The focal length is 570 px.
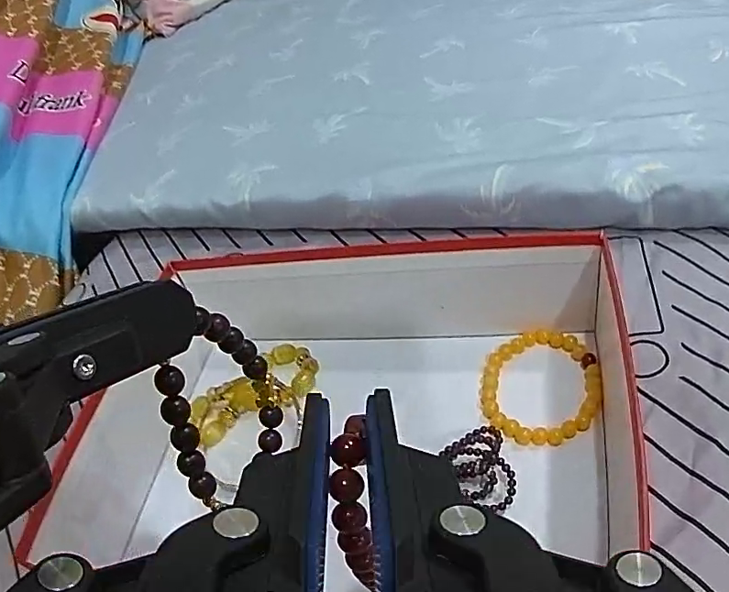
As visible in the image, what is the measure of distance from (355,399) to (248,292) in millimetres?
82

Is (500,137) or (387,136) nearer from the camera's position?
(500,137)

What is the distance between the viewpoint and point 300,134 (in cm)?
43.1

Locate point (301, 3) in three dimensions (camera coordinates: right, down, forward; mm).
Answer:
(-87, -409, 719)

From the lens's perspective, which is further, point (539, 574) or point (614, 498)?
point (614, 498)

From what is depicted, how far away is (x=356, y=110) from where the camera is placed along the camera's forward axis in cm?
44.1

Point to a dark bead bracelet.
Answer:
(199, 389)

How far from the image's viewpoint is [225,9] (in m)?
0.802

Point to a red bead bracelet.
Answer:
[350,503]

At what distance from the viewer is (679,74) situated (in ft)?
1.258

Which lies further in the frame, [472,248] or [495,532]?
[472,248]

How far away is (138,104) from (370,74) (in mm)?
280

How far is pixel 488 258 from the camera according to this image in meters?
0.260

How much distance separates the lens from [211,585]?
0.064 meters

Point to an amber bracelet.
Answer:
(544, 389)

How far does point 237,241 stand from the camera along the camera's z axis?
0.412 meters

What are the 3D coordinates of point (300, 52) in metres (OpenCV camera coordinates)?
(-0.068, -0.260, 0.568)

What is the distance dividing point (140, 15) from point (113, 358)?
33.98 inches

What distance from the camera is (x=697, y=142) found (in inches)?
12.43

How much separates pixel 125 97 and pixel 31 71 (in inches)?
4.88

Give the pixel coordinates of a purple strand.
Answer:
[480, 466]
